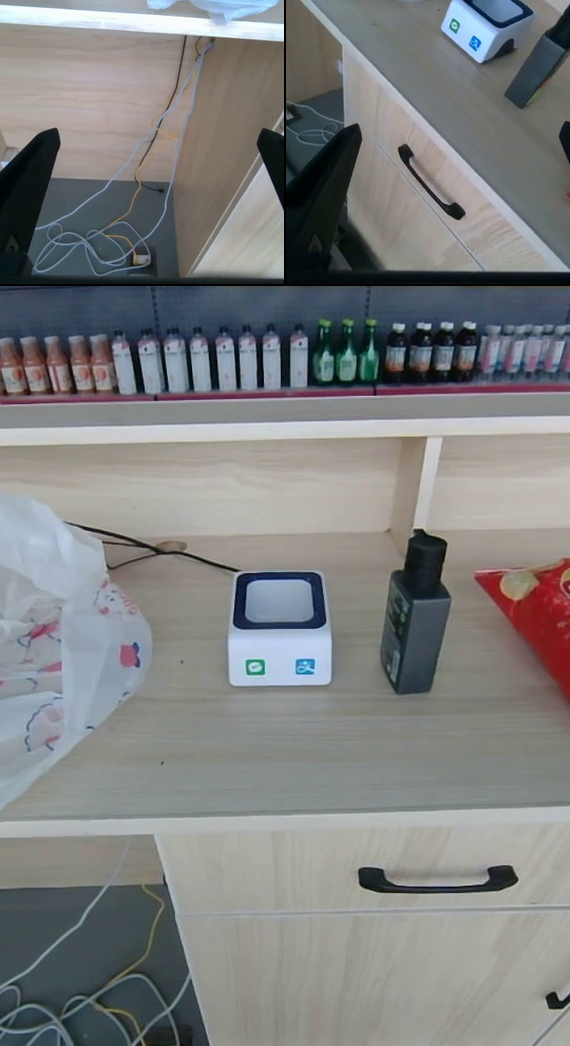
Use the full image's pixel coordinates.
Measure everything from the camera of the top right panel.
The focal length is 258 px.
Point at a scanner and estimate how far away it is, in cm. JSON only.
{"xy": [488, 23], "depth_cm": 36.2}
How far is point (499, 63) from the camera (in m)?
0.412
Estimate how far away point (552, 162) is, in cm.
32.4
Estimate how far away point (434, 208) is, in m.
0.401
